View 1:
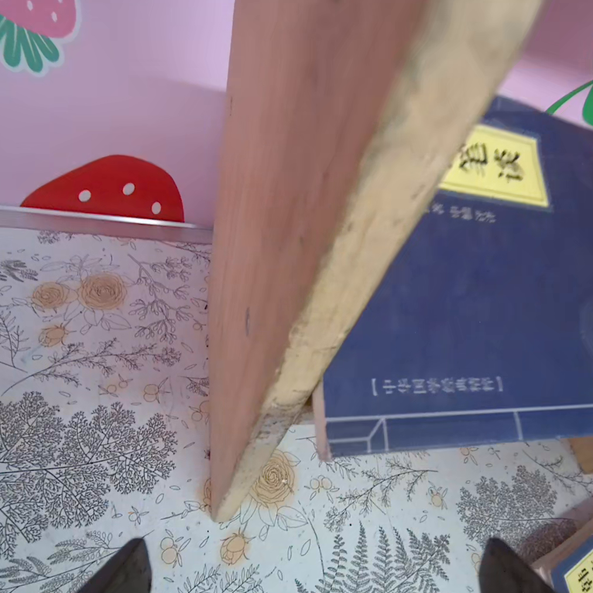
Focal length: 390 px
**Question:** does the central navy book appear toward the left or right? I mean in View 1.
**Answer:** Right.

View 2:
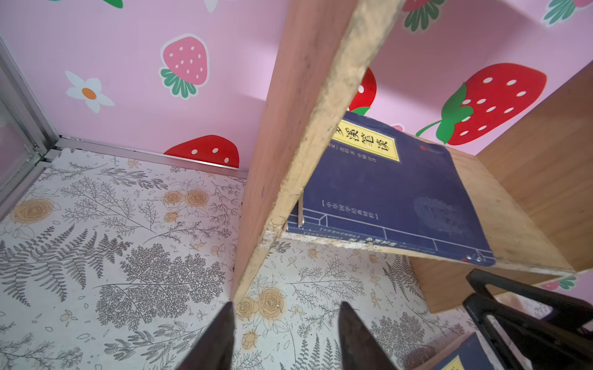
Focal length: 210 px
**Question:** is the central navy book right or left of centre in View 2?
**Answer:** Right.

